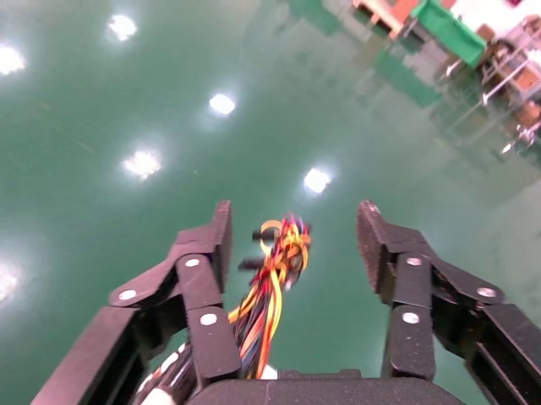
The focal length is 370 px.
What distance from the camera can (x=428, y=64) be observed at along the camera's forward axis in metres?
5.32

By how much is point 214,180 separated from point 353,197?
0.92 metres

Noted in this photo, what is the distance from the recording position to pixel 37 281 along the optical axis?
1047mm

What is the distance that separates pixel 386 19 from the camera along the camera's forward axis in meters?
5.02

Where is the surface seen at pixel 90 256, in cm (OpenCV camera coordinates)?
(-57.4, 17.5, 117.1)

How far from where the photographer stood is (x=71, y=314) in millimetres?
1045

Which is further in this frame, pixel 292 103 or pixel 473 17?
pixel 473 17

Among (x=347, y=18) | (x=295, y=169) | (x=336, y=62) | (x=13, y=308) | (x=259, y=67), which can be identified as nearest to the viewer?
(x=13, y=308)

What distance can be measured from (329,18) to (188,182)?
3264mm

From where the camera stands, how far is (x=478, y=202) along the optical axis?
3.24 meters

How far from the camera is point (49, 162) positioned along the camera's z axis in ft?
4.20

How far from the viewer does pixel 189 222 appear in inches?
57.16

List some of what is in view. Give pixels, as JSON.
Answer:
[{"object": "wires", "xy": [274, 270]}]

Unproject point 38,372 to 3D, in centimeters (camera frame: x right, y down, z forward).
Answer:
(-59.3, 43.5, 92.7)

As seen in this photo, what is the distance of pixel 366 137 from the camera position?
2772 mm

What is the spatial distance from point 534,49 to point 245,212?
6.11 metres

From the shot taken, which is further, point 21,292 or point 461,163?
point 461,163

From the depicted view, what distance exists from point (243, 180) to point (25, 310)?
101.4cm
